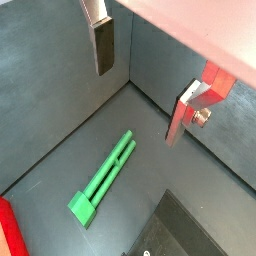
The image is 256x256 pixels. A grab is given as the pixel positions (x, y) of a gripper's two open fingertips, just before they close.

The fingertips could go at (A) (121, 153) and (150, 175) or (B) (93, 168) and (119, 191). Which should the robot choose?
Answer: B

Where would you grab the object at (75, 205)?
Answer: [[94, 168], [117, 193]]

